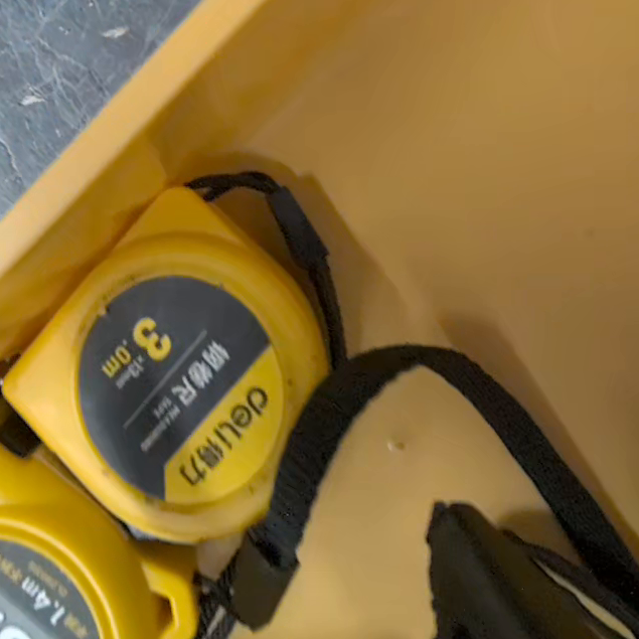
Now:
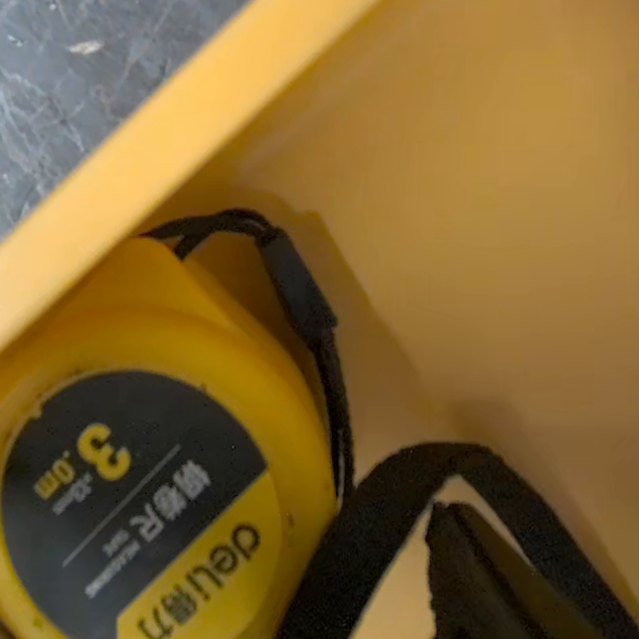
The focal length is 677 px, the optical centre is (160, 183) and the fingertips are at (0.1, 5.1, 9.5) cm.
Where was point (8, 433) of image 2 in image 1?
[82, 328]
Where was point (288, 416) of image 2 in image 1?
[286, 307]
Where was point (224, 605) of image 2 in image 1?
[243, 451]
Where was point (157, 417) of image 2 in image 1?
[189, 310]
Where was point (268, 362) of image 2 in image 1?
[269, 269]
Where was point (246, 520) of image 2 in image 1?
[256, 384]
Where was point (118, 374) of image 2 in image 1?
[160, 279]
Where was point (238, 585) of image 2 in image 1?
[253, 435]
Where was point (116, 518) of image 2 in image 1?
[161, 389]
